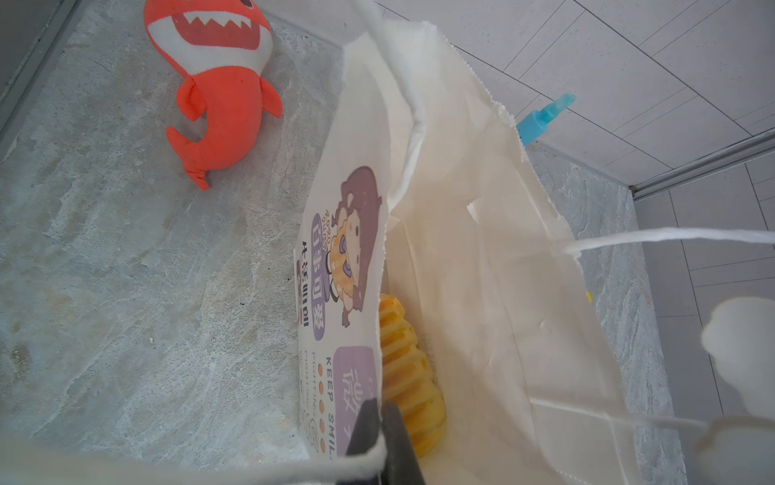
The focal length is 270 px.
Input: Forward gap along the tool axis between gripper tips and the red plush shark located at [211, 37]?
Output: Approximately 29.2 cm.
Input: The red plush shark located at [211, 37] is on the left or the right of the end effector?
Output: Left.
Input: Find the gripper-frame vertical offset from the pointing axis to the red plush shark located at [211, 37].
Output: 15.2 cm up in the wrist view.
